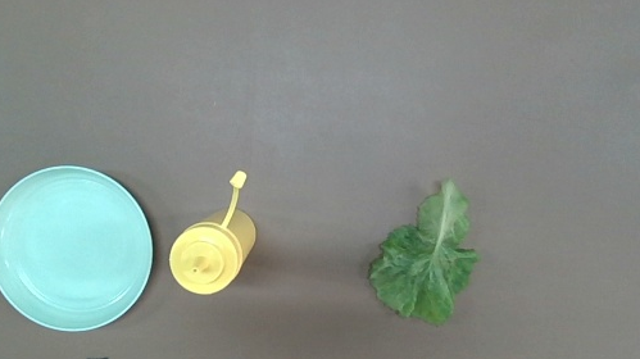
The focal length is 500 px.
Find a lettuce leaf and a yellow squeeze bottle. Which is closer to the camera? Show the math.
Lettuce leaf: at (421, 269), depth ≈ 58.6 cm
Yellow squeeze bottle: at (209, 250), depth ≈ 43.5 cm
Compare the depths: 43.5 < 58.6
Closer: yellow squeeze bottle
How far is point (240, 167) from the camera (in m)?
0.598
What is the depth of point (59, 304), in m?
0.604
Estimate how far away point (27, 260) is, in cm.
60.0
